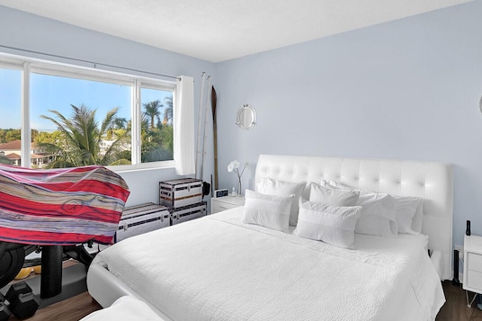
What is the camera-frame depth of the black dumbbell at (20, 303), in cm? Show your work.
Opposite edges: (13, 283), (29, 317)
Real span across the line of sight ≈ 26.8 cm
Span in pixels = sqrt((29 - 13)^2 + (317 - 283)^2) = 38 px
Focal length ≈ 290 px
Distance from the camera = focal length * real span / span in pixels = 290 * 26.8 / 38 = 204.5 cm
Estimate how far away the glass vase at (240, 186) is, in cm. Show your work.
Opposite edges: (240, 177), (239, 196)
Real span across the line of sight ≈ 28.1 cm
Span in pixels = sqrt((240 - 239)^2 + (196 - 177)^2) = 19 px
Distance from the camera = focal length * real span / span in pixels = 290 * 28.1 / 19 = 428.9 cm
